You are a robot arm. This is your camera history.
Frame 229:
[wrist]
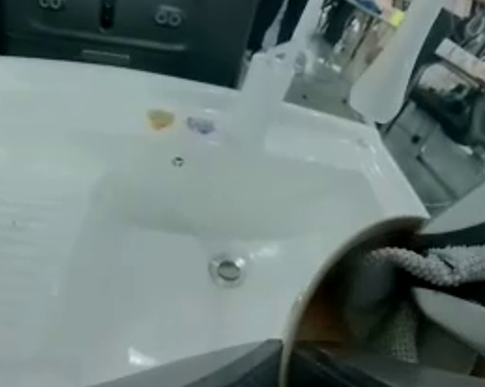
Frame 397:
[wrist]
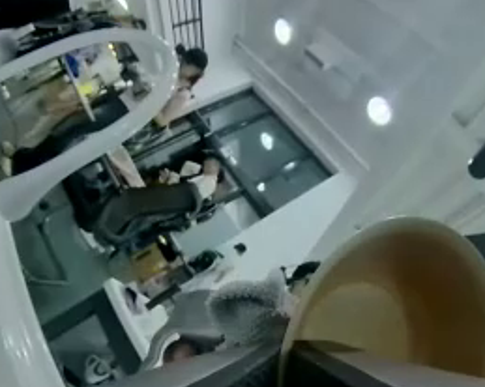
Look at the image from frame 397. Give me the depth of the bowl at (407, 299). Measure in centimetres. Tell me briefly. About 12.9 centimeters.
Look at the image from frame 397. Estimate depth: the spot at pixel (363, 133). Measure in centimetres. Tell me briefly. It's roughly 477.6 centimeters from the lens.
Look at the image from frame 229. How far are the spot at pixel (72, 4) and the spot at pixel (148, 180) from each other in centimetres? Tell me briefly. I get 39.7 centimeters.
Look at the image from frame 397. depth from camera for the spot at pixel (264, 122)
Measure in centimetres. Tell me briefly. Roughly 611.1 centimeters from the viewpoint.
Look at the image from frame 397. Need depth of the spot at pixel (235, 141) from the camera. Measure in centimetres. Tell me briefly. Estimated at 586.9 centimeters.
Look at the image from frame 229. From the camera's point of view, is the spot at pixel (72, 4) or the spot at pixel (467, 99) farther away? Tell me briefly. the spot at pixel (467, 99)
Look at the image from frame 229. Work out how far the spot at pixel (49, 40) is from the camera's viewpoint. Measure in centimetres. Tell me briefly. About 49.3 centimeters from the camera.
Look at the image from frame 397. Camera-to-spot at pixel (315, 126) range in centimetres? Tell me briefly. Close to 552.6 centimeters.
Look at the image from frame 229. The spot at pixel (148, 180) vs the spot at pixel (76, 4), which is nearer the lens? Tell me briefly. Closer: the spot at pixel (148, 180)
